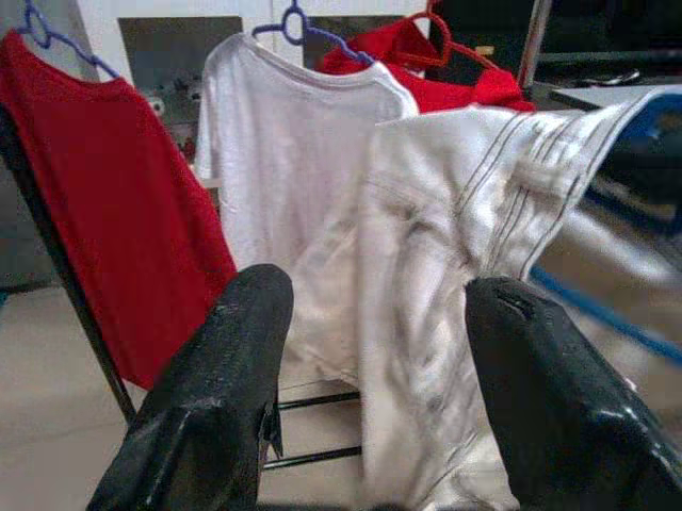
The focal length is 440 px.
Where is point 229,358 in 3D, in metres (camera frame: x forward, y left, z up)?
(0.065, 0.017, -0.016)

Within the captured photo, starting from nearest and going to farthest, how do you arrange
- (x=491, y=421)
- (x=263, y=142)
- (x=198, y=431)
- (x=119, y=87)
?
(x=198, y=431) < (x=491, y=421) < (x=119, y=87) < (x=263, y=142)

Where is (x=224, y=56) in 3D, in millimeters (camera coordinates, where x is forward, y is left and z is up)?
(557, 154, 256)

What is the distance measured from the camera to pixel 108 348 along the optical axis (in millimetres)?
738

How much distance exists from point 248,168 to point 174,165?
19.5cm

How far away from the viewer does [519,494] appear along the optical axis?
0.07 meters

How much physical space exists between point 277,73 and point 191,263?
0.26 meters

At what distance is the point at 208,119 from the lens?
0.63 metres

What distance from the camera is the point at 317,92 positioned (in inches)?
20.73

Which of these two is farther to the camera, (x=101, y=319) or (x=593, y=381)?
(x=101, y=319)

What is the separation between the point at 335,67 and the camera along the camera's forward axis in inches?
22.61

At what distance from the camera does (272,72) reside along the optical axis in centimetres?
54.7

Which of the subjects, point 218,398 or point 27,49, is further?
point 27,49

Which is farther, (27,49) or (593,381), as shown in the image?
(27,49)

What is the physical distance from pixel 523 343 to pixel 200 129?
0.66m

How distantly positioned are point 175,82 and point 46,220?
0.45m

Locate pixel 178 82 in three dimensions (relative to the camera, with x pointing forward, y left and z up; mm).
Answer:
(900, 344, 360)

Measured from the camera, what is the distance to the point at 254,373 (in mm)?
66

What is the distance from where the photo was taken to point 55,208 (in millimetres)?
557

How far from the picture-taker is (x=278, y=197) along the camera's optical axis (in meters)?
0.66

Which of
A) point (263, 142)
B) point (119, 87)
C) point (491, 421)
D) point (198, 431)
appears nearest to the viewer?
point (198, 431)

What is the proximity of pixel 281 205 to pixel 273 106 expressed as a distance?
0.15 metres

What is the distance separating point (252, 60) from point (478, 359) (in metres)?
0.55
